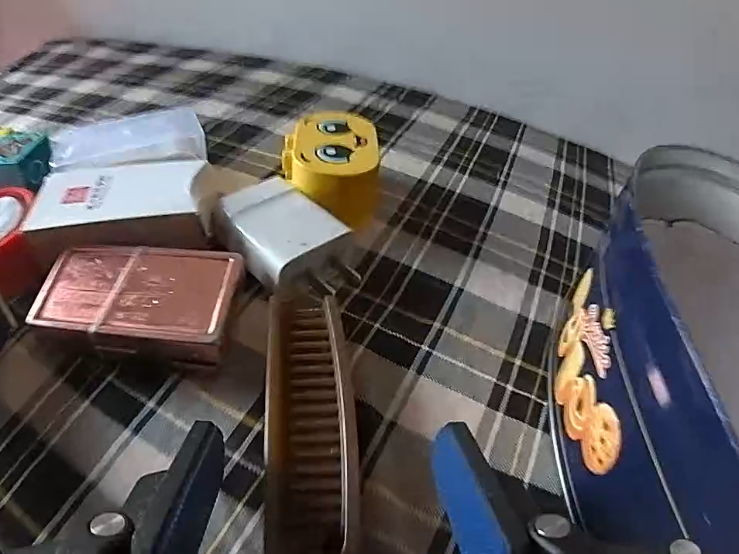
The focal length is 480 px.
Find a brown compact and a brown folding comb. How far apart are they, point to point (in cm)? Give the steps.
Brown compact: pixel (159, 302), depth ≈ 15.2 cm
Brown folding comb: pixel (311, 399), depth ≈ 13.6 cm
Offset in the image plane ≈ 5.8 cm
Depth offset = 15.2 − 13.6 = 1.6 cm
Distance = √(offset in the image plane² + depth offset²) = √(5.8² + 1.6²) = 6.0 cm
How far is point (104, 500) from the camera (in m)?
0.121
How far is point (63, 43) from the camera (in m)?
0.431
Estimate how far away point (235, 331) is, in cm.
16.7
